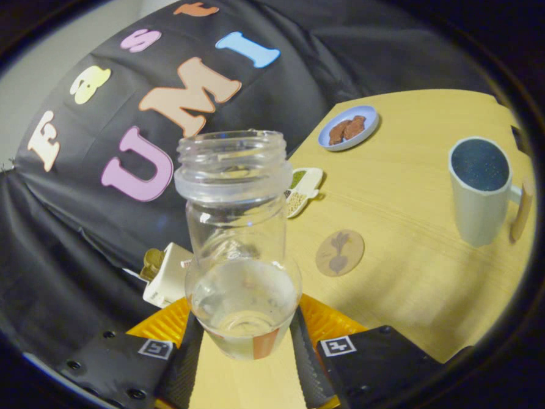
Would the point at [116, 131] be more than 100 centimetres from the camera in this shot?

no

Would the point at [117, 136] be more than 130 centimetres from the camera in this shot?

no

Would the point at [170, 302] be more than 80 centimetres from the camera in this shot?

no

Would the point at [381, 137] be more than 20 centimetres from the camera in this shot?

yes

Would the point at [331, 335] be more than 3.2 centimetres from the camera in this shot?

yes

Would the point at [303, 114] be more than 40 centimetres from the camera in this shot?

yes

